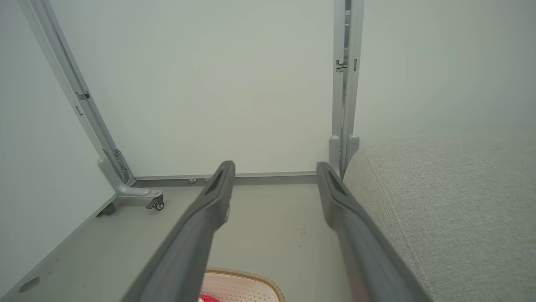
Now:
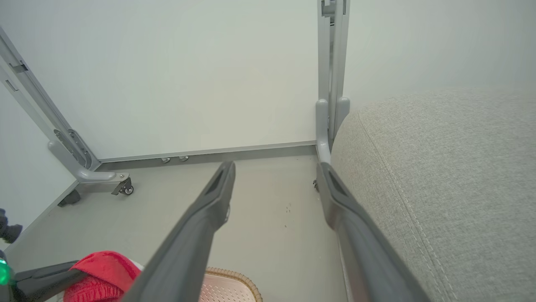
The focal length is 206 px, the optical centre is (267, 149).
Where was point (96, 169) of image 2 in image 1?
[131, 185]
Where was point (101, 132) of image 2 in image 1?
[141, 153]
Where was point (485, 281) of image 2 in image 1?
[446, 268]
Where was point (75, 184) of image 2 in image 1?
[114, 197]
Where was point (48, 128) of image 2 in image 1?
[99, 147]
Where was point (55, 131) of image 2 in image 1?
[103, 149]
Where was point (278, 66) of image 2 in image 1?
[298, 107]
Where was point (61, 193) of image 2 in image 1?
[102, 204]
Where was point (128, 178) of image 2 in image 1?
[161, 195]
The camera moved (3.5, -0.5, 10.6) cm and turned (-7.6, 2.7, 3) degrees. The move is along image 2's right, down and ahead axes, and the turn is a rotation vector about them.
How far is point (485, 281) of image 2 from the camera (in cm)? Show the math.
In image 1: (446, 268)
Lens distortion: too large to triangulate
Estimated depth: about 14.2 cm
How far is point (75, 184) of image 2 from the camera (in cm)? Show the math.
In image 1: (114, 197)
Lens distortion: too large to triangulate
Estimated depth: about 76.4 cm
